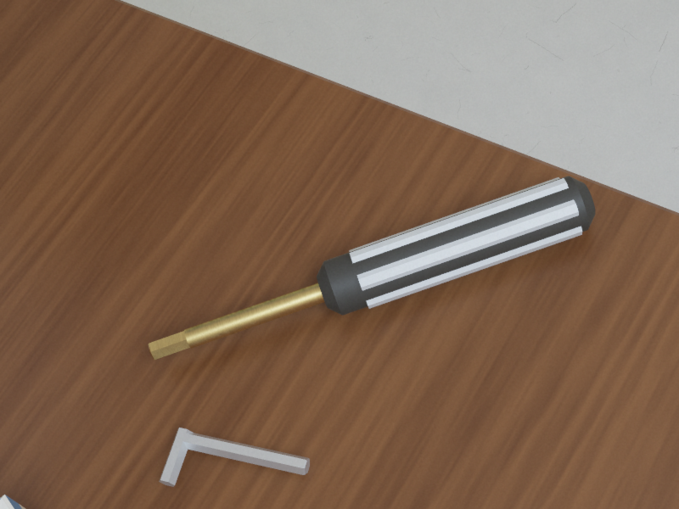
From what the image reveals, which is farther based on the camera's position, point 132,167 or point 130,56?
point 130,56

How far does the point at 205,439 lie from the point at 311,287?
0.05 metres

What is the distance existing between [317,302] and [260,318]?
0.01 m

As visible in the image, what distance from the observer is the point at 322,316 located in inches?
11.52

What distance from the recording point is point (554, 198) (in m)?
0.28

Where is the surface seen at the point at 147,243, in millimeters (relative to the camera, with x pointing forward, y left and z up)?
(315, 54, 3)

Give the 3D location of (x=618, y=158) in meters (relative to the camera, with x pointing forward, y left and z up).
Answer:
(1.002, -0.249, 0.086)

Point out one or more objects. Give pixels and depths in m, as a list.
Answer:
- hex key (227, 451): 0.275 m

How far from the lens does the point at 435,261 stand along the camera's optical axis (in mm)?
278

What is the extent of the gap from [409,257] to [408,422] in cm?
4.1

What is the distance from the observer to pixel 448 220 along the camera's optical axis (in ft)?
0.92

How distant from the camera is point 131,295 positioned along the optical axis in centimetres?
30.7

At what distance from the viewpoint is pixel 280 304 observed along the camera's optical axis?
0.934 feet

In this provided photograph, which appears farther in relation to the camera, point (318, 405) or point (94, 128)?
point (94, 128)

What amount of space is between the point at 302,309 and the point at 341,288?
1.3 centimetres

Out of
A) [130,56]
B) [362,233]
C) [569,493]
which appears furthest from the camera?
[130,56]

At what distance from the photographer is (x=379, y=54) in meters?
1.11

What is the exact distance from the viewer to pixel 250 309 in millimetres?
286
